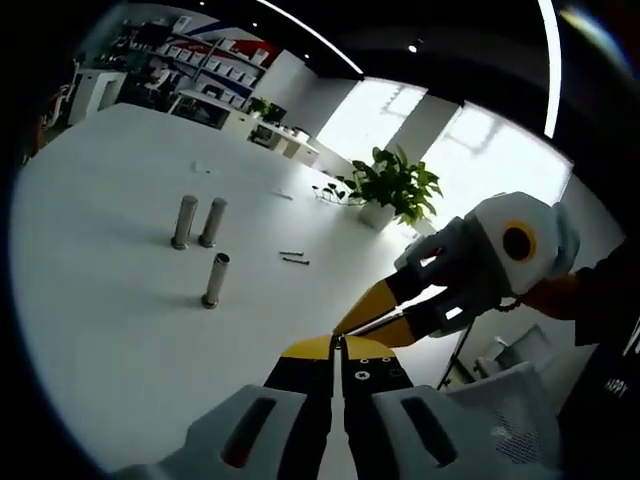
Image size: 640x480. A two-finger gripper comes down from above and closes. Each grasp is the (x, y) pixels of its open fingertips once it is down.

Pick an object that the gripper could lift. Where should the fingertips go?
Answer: [[199, 216], [227, 226]]

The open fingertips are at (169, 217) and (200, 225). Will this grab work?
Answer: Yes

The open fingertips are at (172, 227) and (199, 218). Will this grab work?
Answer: Yes

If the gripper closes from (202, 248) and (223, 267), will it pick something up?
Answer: No

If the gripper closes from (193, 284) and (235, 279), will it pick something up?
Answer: Yes

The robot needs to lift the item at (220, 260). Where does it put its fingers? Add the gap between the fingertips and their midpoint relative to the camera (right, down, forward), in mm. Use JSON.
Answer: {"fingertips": [[204, 273], [228, 287]], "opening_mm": 28, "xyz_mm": [-111, 35, 178]}

